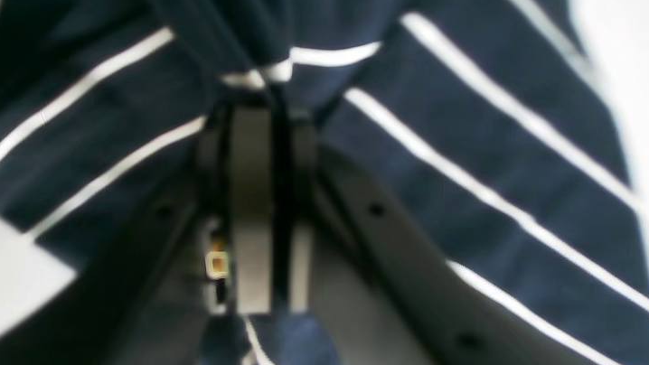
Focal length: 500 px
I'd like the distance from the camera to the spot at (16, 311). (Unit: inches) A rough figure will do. 5
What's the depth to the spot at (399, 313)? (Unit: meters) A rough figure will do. 0.06
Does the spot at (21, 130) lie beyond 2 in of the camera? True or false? True
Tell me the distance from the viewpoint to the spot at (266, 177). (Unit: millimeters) 98
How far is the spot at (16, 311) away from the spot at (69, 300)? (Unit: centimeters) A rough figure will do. 9
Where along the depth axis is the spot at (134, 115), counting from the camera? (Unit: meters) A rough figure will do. 0.12
